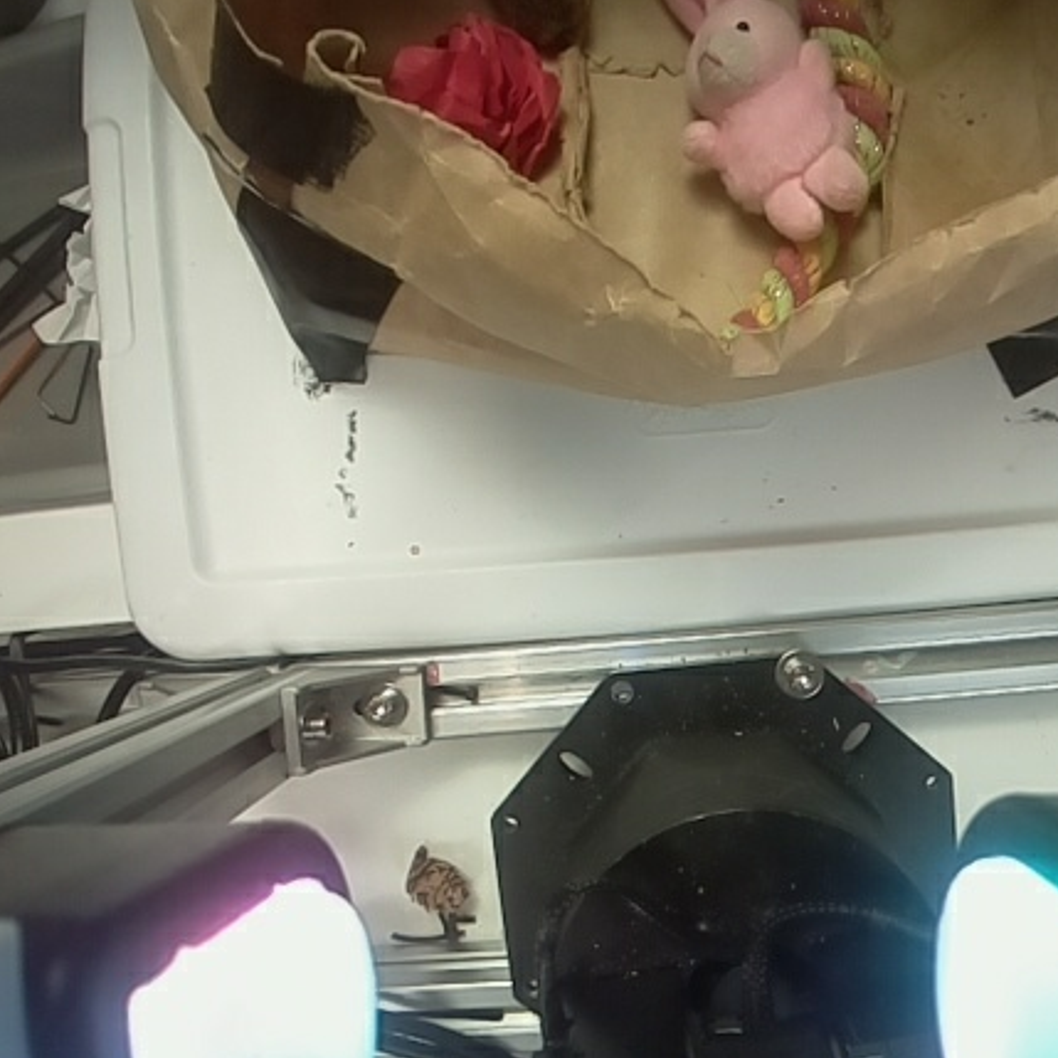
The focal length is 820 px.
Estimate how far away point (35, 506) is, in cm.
29.3
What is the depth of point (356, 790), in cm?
30.3
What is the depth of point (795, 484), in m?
0.275
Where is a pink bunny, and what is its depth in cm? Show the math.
Location: (773, 131)
Opposite edges: (690, 124), (833, 88)
Apparent size = sqrt((833 - 690)^2 + (124 - 88)^2) = 147 px
Physical size ≈ 4.6 cm
Distance = focal length * physical size / apparent size = 820 * 4.6 / 147 = 25.7 cm
